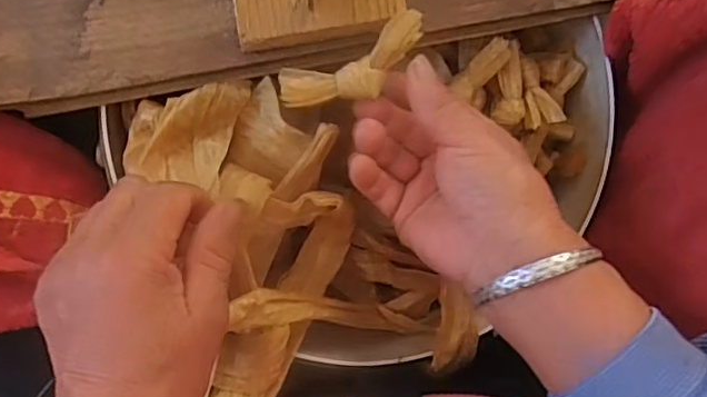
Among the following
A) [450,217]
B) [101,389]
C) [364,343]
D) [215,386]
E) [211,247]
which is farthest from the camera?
[364,343]

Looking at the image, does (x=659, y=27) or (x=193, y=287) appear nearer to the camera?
(x=193, y=287)

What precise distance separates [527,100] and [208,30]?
0.650 feet

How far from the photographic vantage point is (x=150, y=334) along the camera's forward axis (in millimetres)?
252

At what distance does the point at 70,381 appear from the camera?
25.6 centimetres

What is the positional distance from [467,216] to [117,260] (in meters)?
0.160

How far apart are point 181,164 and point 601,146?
25.4cm

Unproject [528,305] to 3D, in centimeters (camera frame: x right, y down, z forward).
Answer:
(8.1, 5.0, 28.9)

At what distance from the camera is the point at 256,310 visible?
1.072ft

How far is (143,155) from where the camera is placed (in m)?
0.334

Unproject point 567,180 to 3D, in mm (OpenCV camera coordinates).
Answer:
(140, -12, 412)

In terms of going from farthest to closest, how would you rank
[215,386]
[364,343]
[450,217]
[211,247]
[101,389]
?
[364,343]
[215,386]
[450,217]
[211,247]
[101,389]

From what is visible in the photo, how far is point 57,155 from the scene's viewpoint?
365mm

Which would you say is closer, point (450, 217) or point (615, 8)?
point (450, 217)

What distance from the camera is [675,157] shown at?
337mm

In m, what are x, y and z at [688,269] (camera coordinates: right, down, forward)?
(0.169, 0.036, 0.318)

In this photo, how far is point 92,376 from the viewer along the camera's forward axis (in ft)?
0.828

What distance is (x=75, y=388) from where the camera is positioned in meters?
0.253

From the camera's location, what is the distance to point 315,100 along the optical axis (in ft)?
1.082

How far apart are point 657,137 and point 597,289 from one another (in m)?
0.125

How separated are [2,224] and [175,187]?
116 mm

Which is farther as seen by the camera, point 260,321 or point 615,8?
point 615,8

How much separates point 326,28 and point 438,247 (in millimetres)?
129
